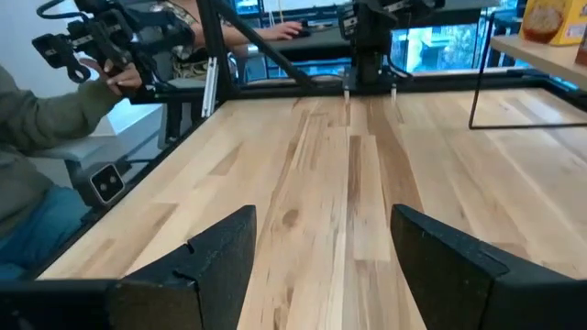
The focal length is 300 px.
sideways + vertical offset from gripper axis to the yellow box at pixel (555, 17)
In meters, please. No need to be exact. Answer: Right 0.29 meters; up 0.09 meters.
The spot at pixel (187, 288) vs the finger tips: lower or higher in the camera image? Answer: Lower.
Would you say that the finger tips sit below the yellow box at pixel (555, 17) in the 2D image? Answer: Yes.
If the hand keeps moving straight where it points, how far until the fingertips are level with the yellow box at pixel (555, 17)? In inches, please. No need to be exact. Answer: About 11 inches.
